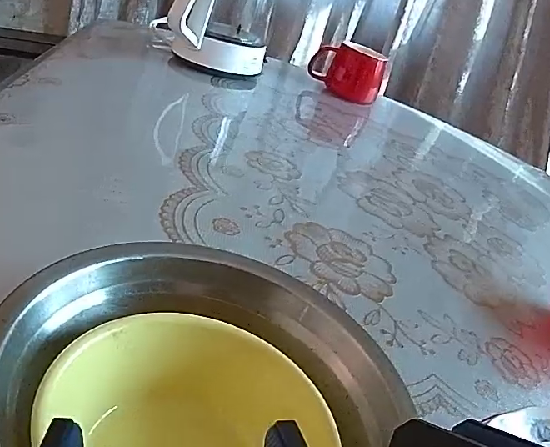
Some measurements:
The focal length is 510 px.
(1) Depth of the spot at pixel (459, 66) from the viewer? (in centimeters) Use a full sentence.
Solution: From the look of it, the spot at pixel (459, 66) is 183.0 centimeters from the camera.
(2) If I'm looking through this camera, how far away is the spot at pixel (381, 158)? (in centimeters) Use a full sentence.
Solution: Relative to the camera, the spot at pixel (381, 158) sits at a depth of 63.3 centimeters.
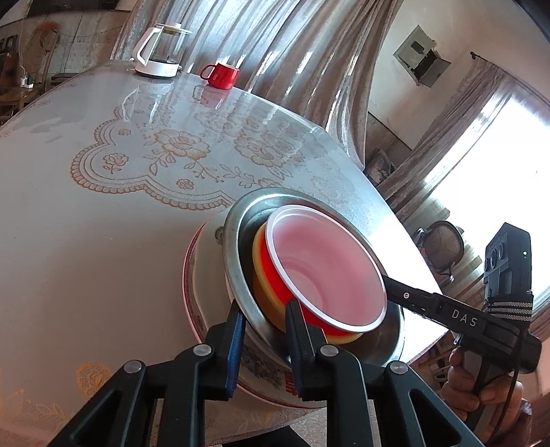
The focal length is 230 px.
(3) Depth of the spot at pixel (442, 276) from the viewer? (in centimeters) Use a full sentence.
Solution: From the look of it, the spot at pixel (442, 276) is 169.8 centimeters from the camera.
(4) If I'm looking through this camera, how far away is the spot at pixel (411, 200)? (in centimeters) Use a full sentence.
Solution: Relative to the camera, the spot at pixel (411, 200) sits at a depth of 224.8 centimeters.
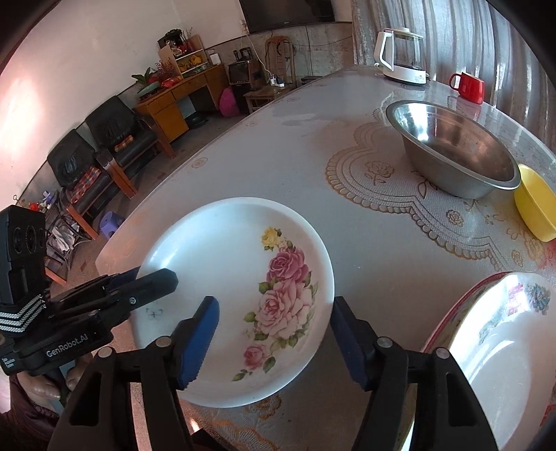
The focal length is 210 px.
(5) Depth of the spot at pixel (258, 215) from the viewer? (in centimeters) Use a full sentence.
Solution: From the look of it, the spot at pixel (258, 215) is 15.6 centimeters from the camera.
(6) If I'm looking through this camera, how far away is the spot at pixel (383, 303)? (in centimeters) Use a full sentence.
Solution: Relative to the camera, the spot at pixel (383, 303) sits at a depth of 13.0 centimeters.
